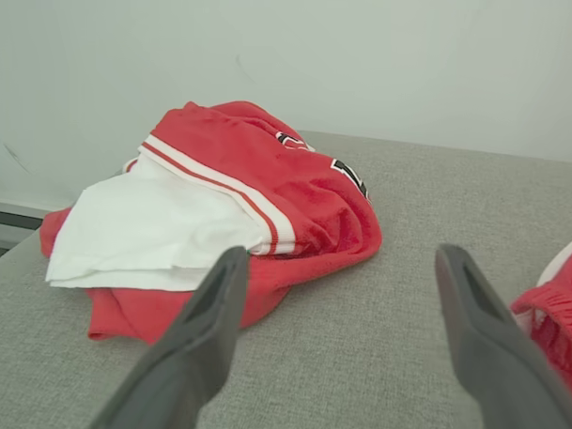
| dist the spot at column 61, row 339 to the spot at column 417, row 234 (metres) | 0.228 |
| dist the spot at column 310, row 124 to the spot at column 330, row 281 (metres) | 0.441 |
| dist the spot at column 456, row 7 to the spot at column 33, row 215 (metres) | 0.827 |
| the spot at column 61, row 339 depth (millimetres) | 260 |
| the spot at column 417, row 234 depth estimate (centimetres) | 30.9 |
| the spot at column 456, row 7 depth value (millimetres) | 554 |
